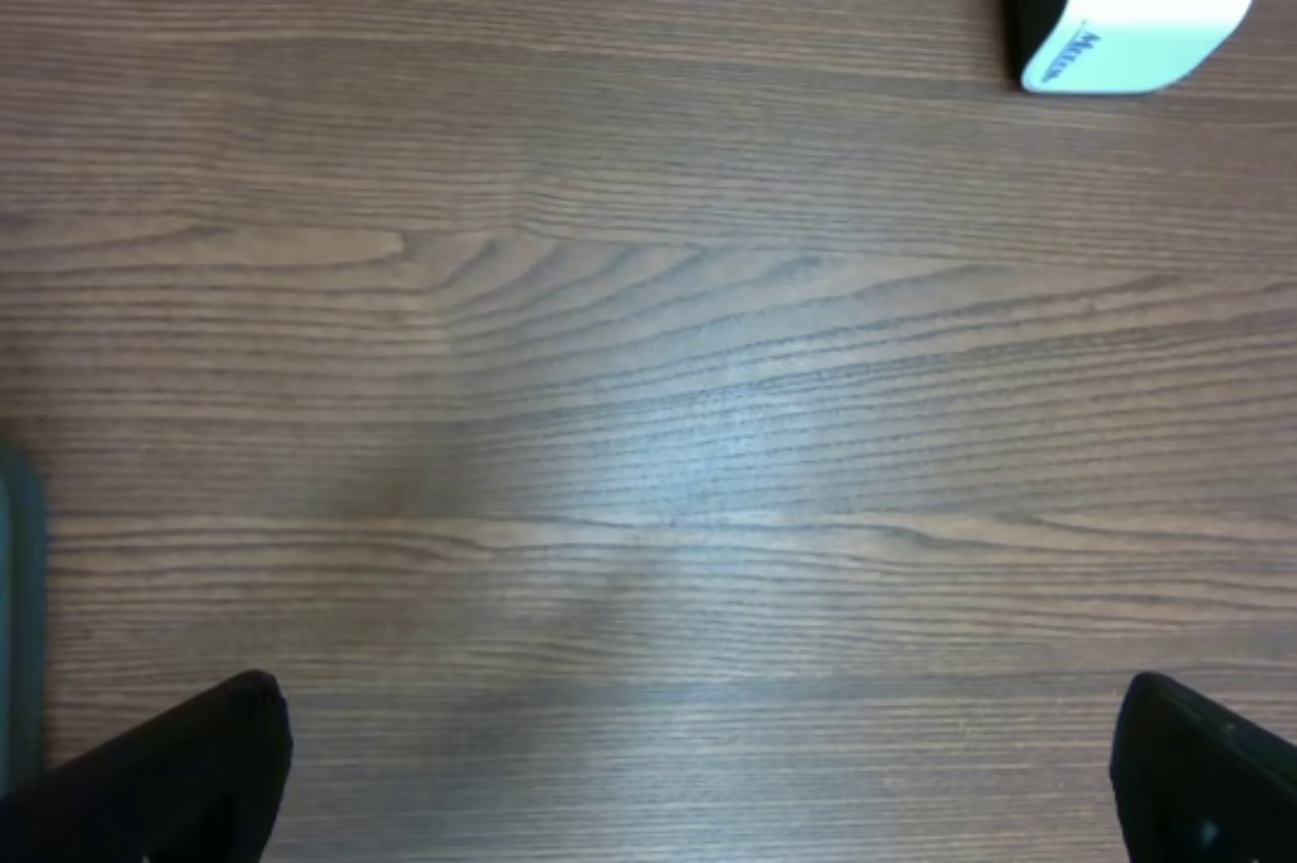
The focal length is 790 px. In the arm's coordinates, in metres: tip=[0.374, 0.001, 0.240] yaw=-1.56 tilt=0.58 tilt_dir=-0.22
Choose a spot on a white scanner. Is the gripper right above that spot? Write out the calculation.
White scanner: at (1106, 47)
Where the gripper would land: (598, 580)
Gap right in the image ≈ 0.223 m
Gap up in the image ≈ 0.242 m
Image right, in the arm's axes = (cos(yaw), sin(yaw)) = (cos(-1.56), sin(-1.56)) = (0.011, -1.000)
Image up, in the arm's axes = (-sin(yaw), cos(yaw)) = (1.000, 0.011)
Move = gap right * image right + gap up * image up = 0.223 * (0.011, -1.000) + 0.242 * (1.000, 0.011) = (0.244, -0.220) m
Target = tip + move = (0.374, 0.001) + (0.244, -0.220) = (0.618, -0.219) m
Length of the move = sqrt(0.244^2 + (-0.220)^2) = 0.329 m
Lined up (within 0.02 m)? 0.329 >= 0.02, so no
